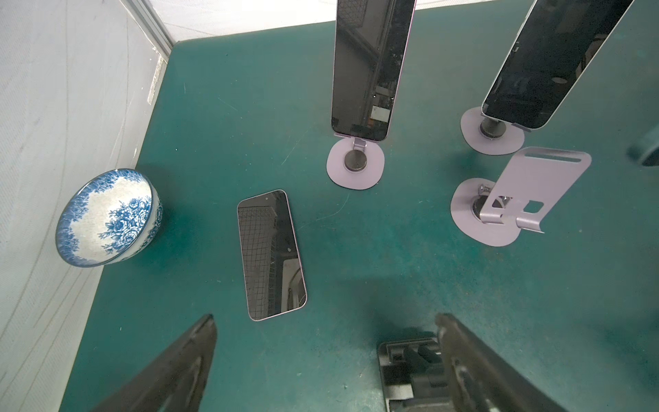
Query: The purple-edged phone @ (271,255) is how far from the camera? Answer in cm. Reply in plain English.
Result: The purple-edged phone @ (271,255) lies at roughly 29.0 centimeters from the camera.
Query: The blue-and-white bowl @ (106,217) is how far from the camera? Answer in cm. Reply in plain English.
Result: The blue-and-white bowl @ (106,217) lies at roughly 32.0 centimeters from the camera.
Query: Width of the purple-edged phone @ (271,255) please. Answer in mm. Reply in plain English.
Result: To grasp the purple-edged phone @ (271,255), the gripper must open about 71 millimeters.
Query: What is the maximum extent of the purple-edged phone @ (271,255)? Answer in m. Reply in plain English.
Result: From one end to the other, the purple-edged phone @ (271,255) is roughly 0.149 meters.
